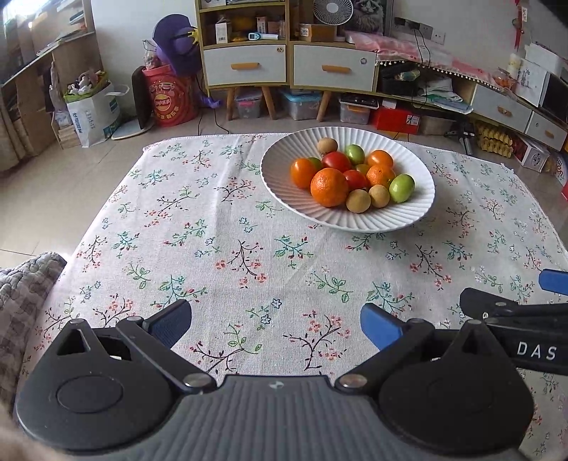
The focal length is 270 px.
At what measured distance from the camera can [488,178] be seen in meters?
0.355

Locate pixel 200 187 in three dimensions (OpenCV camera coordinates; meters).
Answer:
(-0.100, -0.074, 0.338)

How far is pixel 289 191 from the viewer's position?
27.8cm

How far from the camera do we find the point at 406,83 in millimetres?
905

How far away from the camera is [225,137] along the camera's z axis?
419 millimetres

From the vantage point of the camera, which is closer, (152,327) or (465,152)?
(152,327)

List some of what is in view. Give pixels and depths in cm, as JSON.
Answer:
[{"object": "whole tabletop", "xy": [227, 227], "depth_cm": 28.8}]

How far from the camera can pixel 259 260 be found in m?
0.259

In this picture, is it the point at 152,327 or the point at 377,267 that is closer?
the point at 152,327

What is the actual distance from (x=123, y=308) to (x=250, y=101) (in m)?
1.157

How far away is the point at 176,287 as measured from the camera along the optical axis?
23.9cm

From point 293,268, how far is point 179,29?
4.132 feet

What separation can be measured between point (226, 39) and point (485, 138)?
139.9cm

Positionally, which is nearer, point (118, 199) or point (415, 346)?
point (415, 346)

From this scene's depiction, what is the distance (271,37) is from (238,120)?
17.67 inches

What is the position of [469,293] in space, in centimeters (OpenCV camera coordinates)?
(12.4, 3.3, 13.4)

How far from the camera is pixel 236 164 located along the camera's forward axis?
1.192 feet

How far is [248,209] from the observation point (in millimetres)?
302
